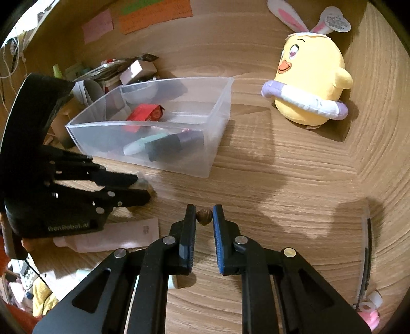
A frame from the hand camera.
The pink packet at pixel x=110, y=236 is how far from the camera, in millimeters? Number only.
141
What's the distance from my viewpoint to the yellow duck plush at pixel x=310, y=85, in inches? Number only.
6.3
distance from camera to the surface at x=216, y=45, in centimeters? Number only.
27.8
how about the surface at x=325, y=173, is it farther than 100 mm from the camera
Yep.
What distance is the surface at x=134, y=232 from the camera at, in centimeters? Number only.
14.5
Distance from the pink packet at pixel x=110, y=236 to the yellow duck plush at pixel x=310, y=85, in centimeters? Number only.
31.7
